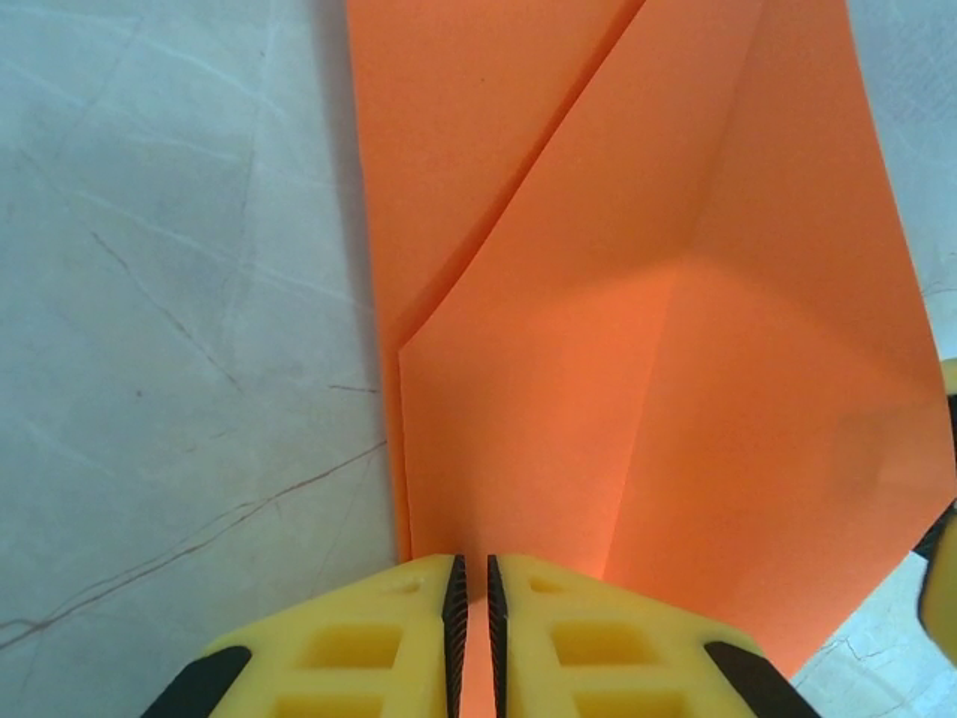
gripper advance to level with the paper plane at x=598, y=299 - 0.024m.
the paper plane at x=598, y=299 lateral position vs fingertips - Right 0.021m.
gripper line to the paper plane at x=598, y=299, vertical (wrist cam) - Up 0.039m.
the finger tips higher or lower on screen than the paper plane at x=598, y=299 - Lower.
